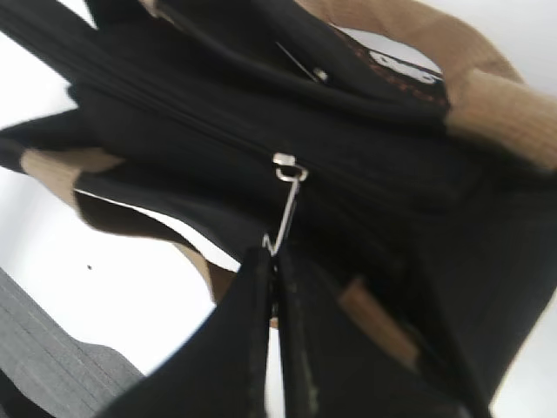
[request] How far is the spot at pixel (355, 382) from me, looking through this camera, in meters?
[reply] approx. 0.062 meters
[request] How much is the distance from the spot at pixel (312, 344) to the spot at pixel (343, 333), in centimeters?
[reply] approx. 0.7 centimeters
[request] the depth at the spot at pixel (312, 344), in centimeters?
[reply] approx. 7.4 centimeters
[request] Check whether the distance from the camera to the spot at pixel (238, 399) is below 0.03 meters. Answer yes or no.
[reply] no
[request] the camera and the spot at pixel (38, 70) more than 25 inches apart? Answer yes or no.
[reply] no
